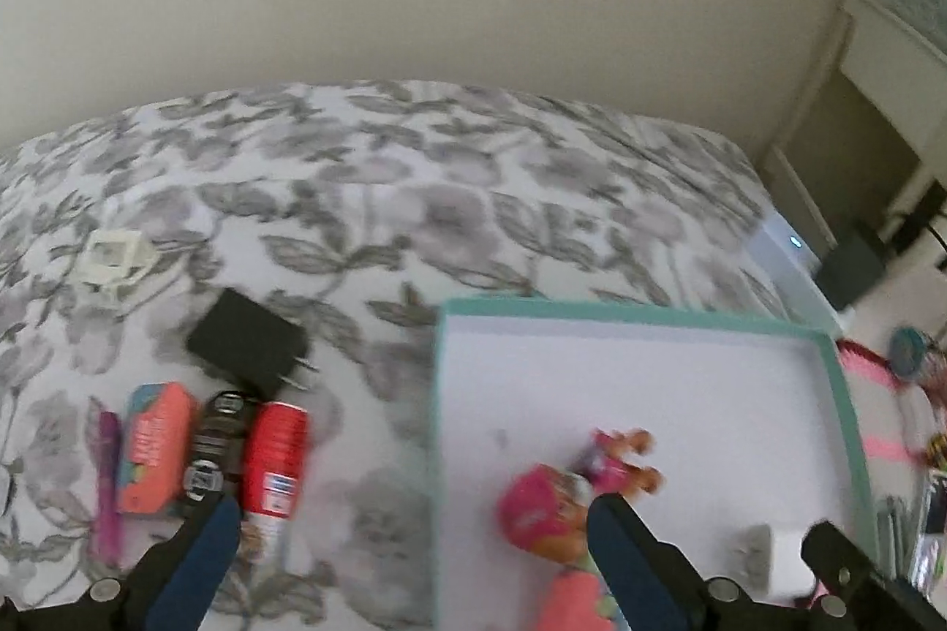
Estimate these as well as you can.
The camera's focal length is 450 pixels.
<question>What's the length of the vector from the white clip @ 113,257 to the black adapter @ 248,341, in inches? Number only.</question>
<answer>5.3</answer>
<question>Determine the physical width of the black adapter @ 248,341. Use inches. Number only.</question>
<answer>1.6</answer>
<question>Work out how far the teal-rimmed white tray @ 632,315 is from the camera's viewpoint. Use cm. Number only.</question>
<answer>22.5</answer>
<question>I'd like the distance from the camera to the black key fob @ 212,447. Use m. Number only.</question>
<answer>0.188</answer>
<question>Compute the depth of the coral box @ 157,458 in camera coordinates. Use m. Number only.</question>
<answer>0.190</answer>
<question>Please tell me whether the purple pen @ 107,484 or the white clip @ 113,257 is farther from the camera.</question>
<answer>white clip</answer>
